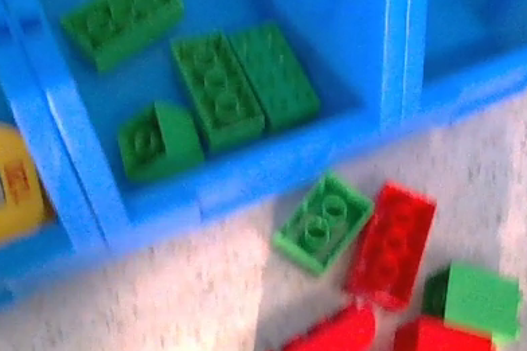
Vertical direction of the green brick near (210, 70) from the red lego near (383, 272) in the frame: up
To reach the red lego near (383, 272), the green lego near (124, 20) would have to move horizontally in the image, toward the right.
The answer for where the red lego near (383, 272) is vertically in the image relative to the green lego near (124, 20) is down.
In the frame, the green brick near (210, 70) relative to the red lego near (383, 272) is on the left.
